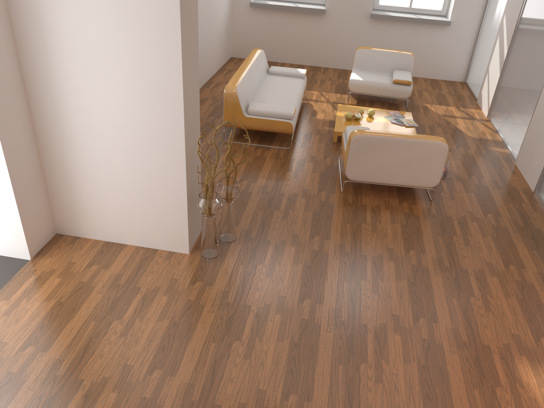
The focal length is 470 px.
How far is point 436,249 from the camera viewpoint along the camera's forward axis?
3.98 m

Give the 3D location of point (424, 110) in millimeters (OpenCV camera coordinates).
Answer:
(2252, -1379, 6970)

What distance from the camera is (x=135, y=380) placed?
2.70 meters

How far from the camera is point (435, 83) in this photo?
825 centimetres

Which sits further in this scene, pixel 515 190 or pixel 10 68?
pixel 515 190

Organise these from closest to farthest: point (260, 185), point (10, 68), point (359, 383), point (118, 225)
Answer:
1. point (359, 383)
2. point (10, 68)
3. point (118, 225)
4. point (260, 185)

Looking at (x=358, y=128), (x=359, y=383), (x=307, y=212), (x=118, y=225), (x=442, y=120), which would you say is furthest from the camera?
(x=442, y=120)

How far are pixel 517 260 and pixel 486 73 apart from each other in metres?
4.28

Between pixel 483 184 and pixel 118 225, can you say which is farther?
pixel 483 184

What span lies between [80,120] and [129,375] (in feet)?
5.70

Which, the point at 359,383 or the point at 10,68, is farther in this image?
the point at 10,68

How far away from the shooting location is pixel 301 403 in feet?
8.65

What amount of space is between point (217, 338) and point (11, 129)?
1935 mm

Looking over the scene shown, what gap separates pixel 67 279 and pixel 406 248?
267cm

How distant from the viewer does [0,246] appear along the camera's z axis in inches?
139

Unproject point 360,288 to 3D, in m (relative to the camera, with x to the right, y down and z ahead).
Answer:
(0.66, 0.63, 3.50)

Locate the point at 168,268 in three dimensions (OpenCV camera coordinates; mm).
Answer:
(-781, 484, 3559)

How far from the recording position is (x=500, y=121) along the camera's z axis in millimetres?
6322

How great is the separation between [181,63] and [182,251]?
4.86 ft

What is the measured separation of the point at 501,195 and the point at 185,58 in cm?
357

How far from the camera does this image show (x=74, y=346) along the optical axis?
2880mm

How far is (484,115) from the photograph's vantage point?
22.9 ft

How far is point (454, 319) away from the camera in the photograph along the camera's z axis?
328cm
